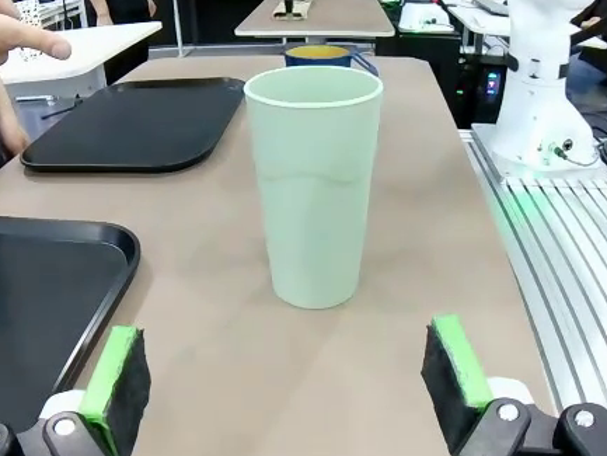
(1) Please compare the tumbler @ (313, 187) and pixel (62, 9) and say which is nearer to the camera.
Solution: The tumbler @ (313, 187)
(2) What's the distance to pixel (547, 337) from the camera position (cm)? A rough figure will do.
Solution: About 53 centimeters
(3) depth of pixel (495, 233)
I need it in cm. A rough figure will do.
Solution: About 45 centimeters
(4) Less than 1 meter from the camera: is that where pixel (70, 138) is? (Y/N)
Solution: Y
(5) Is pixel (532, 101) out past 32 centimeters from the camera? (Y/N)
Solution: Y
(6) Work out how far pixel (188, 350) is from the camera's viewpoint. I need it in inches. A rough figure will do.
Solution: About 13 inches
